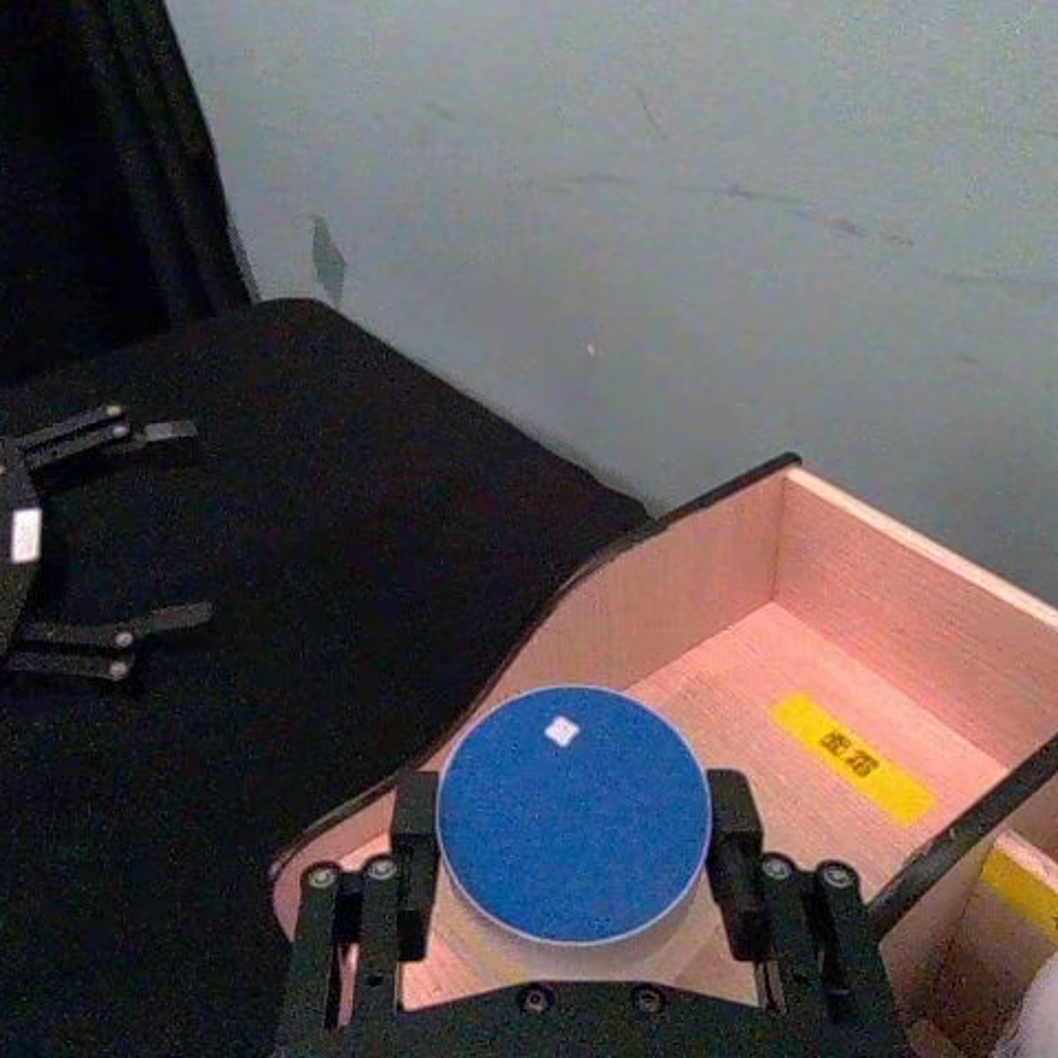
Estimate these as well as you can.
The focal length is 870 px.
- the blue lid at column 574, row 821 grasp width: 4.7 centimetres.
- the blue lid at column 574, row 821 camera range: 14.8 centimetres.
